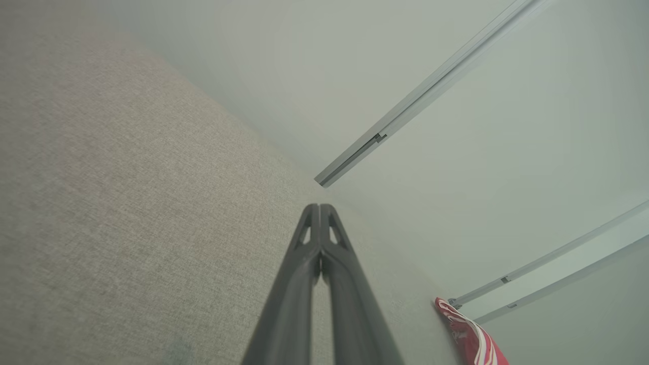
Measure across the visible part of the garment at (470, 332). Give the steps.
True size ≈ 5.9 cm
Endpoints: (455, 342), (480, 326)
Apparent size = sqrt((480 - 455)^2 + (342 - 326)^2) = 30 px
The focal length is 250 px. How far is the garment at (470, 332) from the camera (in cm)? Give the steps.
Depth = focal length * true size / apparent size = 250 * 5.9 / 30 = 49.2 cm
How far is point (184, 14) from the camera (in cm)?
54.2
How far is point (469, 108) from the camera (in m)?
0.727
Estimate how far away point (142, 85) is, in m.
0.276
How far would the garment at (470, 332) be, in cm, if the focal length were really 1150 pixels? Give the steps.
Depth = focal length * true size / apparent size = 1150 * 5.9 / 30 = 226.2 cm
